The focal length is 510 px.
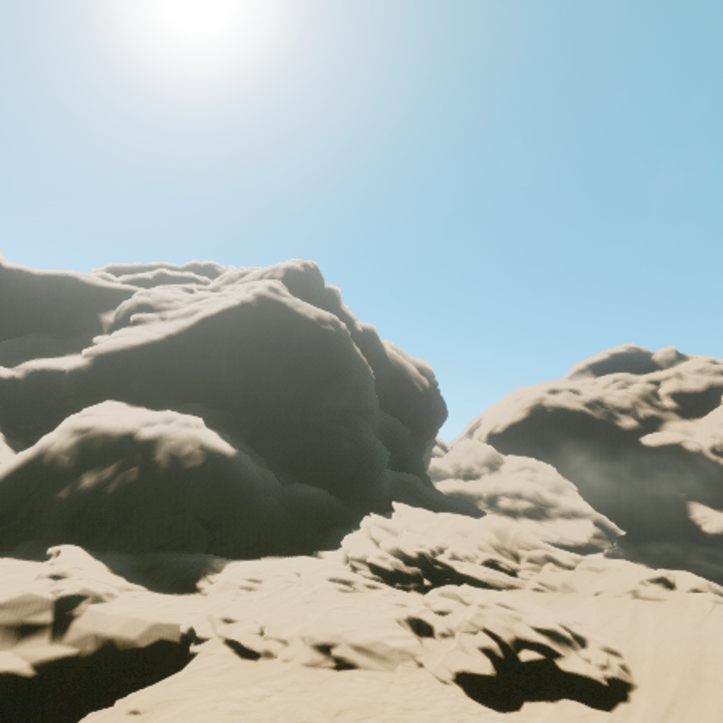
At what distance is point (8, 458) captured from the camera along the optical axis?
25249 millimetres

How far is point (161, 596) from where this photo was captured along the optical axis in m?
18.4

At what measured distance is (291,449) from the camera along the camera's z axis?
3876 cm

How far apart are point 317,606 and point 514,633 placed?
641 cm

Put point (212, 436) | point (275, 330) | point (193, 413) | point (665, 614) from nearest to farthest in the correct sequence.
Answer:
1. point (665, 614)
2. point (212, 436)
3. point (193, 413)
4. point (275, 330)

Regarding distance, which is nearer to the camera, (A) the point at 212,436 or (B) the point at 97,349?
(A) the point at 212,436

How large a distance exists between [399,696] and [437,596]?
17.6 feet

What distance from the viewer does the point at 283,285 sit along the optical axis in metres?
51.9

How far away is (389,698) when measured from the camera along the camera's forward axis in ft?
34.6

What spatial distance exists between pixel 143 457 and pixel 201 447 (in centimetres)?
302

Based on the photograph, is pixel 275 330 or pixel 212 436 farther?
pixel 275 330

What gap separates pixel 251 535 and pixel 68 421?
36.0ft

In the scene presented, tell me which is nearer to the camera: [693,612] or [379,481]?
[693,612]

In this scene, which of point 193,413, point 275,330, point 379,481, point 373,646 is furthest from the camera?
point 275,330

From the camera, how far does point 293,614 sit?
15298 millimetres

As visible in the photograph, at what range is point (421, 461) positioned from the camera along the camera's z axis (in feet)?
198

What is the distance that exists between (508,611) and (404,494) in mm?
29902

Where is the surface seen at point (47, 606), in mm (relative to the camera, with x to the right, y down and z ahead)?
(-9569, 7539, 15732)

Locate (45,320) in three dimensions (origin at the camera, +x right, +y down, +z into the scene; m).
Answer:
(-27.61, -3.43, 46.13)

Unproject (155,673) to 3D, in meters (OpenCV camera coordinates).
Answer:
(-5.92, 9.04, 14.66)

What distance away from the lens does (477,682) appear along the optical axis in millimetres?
12134

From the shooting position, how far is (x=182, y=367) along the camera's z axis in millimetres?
37976

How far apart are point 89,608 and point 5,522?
903 cm
